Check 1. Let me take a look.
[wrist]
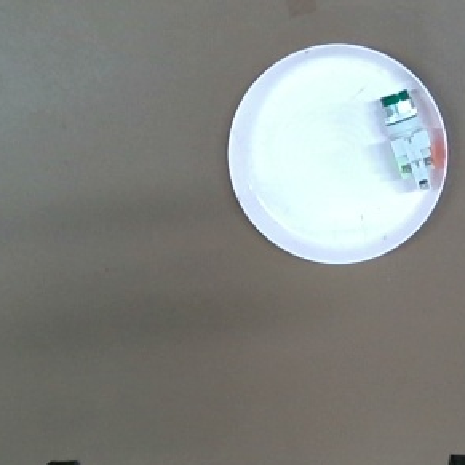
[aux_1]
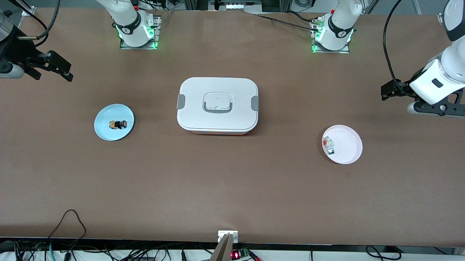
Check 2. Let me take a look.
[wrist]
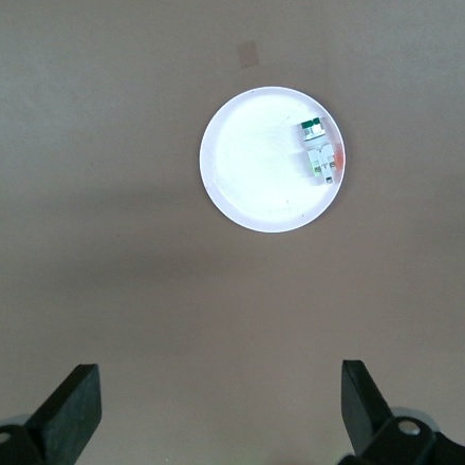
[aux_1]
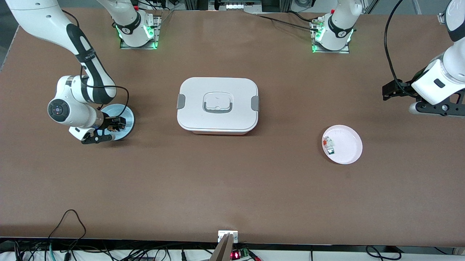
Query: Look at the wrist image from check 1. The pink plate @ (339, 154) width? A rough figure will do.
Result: approx. 188 millimetres
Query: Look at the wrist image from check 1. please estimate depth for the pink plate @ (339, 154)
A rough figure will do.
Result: approx. 536 millimetres
